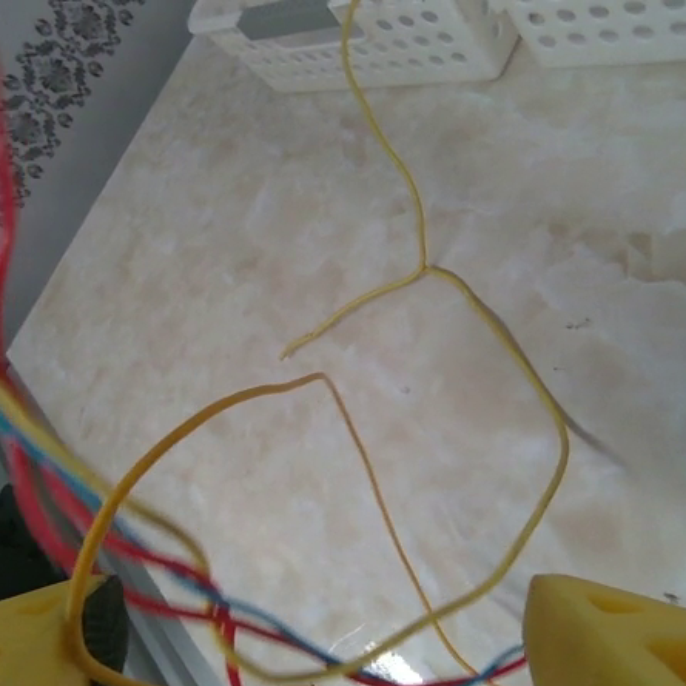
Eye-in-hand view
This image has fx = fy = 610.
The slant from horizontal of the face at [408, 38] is 81°.
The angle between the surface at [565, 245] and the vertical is 90°.
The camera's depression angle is 47°.
